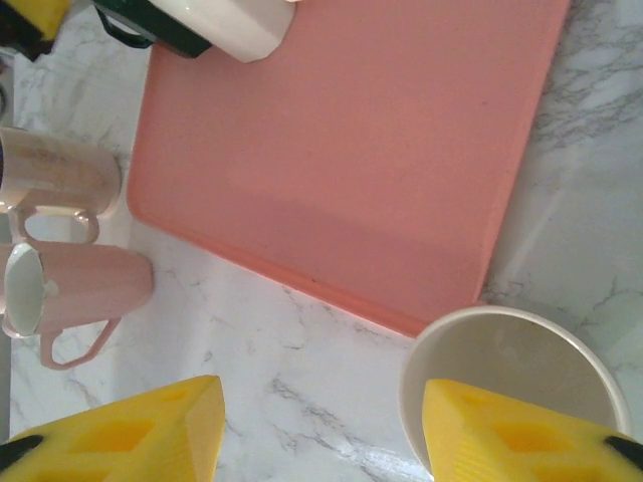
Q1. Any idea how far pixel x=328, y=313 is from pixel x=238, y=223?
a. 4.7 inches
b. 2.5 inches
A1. a

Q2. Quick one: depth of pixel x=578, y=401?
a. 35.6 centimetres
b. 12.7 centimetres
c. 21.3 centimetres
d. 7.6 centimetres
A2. c

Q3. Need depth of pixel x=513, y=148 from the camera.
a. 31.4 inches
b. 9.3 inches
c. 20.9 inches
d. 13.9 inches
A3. b

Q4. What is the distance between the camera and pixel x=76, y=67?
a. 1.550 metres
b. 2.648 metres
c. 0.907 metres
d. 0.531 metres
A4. d

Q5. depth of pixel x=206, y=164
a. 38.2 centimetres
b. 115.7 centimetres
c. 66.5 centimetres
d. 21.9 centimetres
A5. a

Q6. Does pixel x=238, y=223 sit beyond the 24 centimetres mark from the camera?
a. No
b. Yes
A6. b

